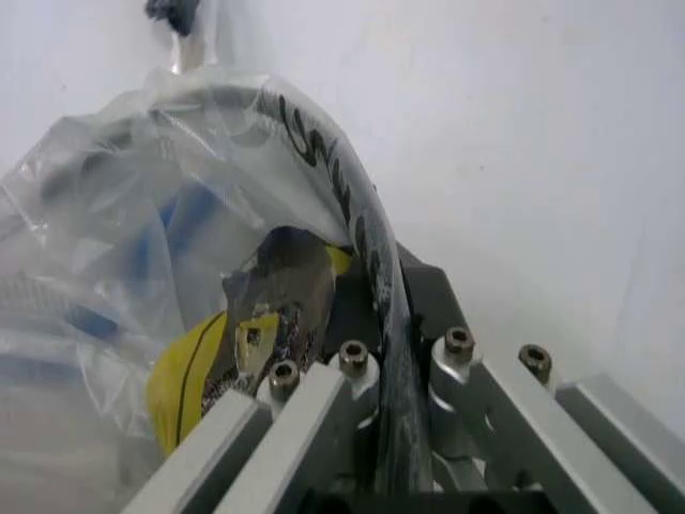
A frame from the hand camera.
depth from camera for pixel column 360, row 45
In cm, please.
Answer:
28.7 centimetres
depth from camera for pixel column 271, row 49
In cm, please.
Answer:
29.1 centimetres
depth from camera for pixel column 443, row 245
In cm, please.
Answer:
32.4 centimetres
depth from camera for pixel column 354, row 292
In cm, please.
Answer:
10.6 centimetres
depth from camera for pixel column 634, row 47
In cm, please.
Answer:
27.7 centimetres
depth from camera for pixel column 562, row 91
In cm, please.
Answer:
28.7 centimetres
